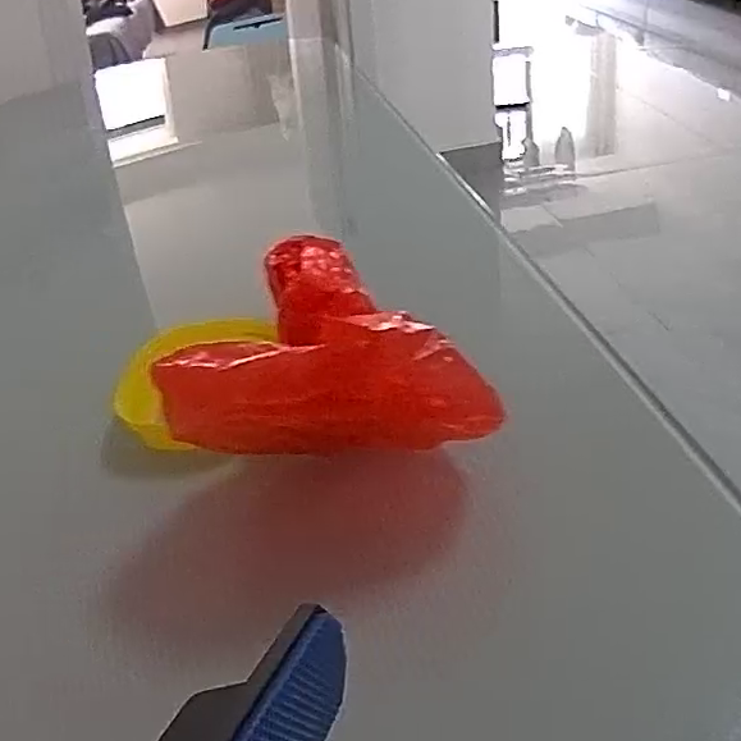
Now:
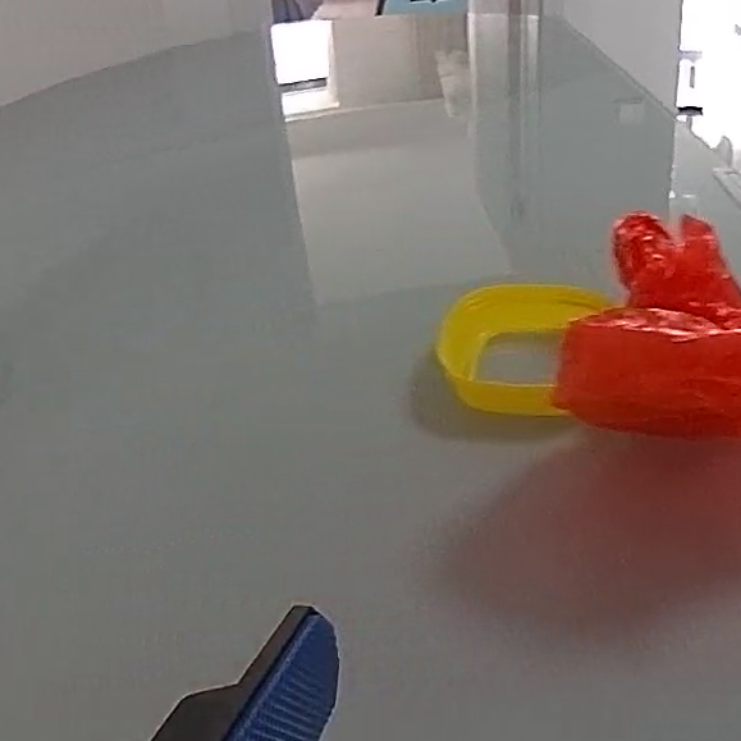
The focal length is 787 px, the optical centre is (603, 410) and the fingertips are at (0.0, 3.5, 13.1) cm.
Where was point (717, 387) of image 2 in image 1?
[263, 409]
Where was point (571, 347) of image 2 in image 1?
[161, 386]
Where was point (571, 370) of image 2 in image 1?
[169, 406]
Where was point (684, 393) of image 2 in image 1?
[251, 416]
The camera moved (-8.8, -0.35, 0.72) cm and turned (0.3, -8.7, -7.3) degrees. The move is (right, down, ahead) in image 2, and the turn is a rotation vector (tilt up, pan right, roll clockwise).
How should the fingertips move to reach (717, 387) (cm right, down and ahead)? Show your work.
Match in image 1: (263, 409)
Lens distortion: large, but it has little effect on this depth
Corrected for the turn = (263, 409) rotated by (-0.3, 8.7, 7.3) degrees = (399, 379)
Shift in x = 399 − 717 = -318 px
Pixels from centre = 399 − 603 = -204 px
Depth = (focal length × move right − pixels from centre × move ahead) ÷ shift = (787 × (-8.8) − (-204) × 0.72) ÷ (-318) = (-6925.6 − (-146.88)) ÷ (-318) = -6778.72 ÷ (-318) = 21.3 cm
Right of the camera = (x − centre x) × depth ÷ focal length = (717 − 603) × 21.3 ÷ 787 = 3.1 cm
Down from the camera = (y − centre y) × depth ÷ focal length = (387 − 410) × 21.3 ÷ 787 = -0.6 cm
From the fingertips = (right, down, depth) − fingertips = (3.1, -0.6, 21.3) − (0.0, 3.5, 13.1) = (3.1, -4.1, 8.2) cm
Between the fingers? no
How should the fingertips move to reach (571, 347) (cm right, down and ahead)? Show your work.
Match in image 1: (161, 386)
Lens distortion: too large to triangulate
Depth by eye ≈ 21.5 cm
Right of the camera = (x − centre x) × depth ÷ focal length = (571 − 603) × 21.5 ÷ 787 = -0.9 cm
Down from the camera = (y − centre y) × depth ÷ focal length = (347 − 410) × 21.5 ÷ 787 = -1.7 cm
From the fingertips = (right, down, depth) − fingertips = (-0.9, -1.7, 21.5) − (0.0, 3.5, 13.1) = (-0.9, -5.2, 8.4) cm
Between the fingers? no
